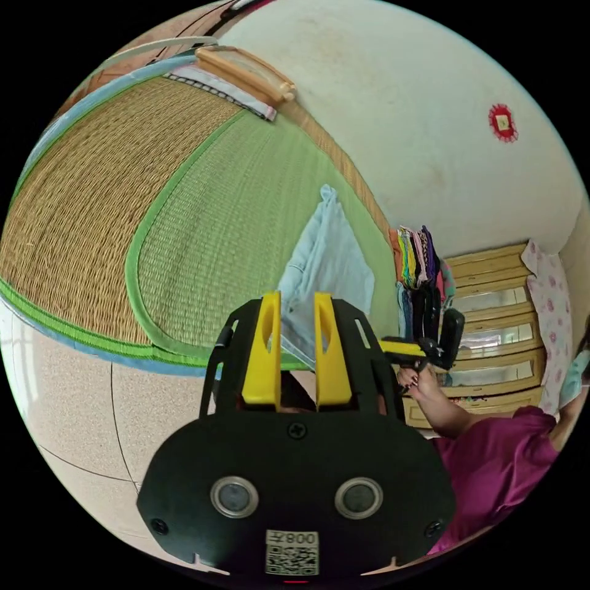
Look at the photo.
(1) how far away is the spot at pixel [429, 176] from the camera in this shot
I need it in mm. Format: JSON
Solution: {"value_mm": 1164}
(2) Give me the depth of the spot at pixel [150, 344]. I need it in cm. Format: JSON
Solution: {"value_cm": 23.5}
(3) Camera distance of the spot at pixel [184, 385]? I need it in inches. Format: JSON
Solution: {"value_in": 38.9}
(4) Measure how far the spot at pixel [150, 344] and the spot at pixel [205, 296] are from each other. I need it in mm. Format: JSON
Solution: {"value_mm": 146}
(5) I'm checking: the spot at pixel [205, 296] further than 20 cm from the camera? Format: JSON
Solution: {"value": true}
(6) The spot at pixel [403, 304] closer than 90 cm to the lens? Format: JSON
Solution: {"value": false}
